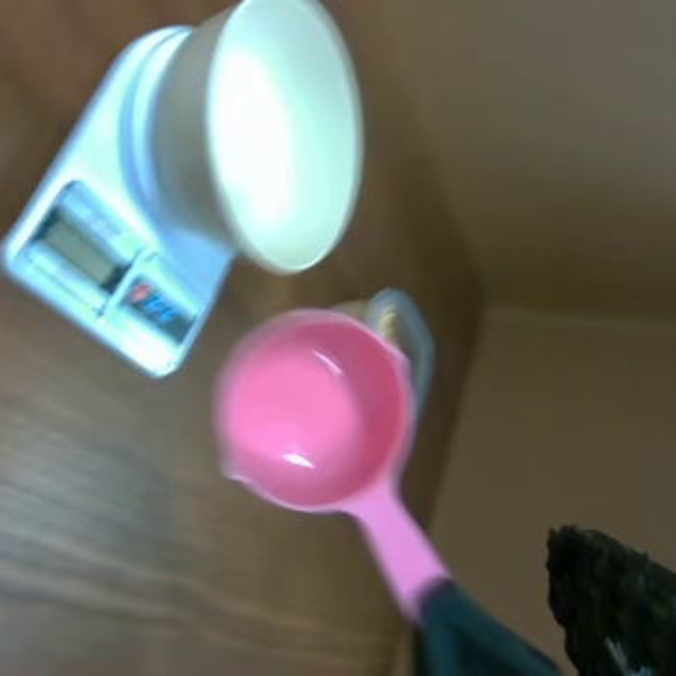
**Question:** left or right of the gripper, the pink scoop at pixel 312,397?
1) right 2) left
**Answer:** 1

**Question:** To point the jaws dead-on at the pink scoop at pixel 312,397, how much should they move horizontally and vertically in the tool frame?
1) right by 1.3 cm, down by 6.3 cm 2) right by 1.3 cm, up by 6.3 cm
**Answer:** 1

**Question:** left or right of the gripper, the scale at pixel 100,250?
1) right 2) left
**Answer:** 2

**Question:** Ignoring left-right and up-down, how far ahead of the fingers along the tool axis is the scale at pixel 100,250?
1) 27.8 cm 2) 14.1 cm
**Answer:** 1

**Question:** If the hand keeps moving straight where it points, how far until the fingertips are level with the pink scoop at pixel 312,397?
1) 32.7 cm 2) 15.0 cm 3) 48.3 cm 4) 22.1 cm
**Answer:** 2

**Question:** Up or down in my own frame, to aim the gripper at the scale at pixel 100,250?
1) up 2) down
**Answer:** 2

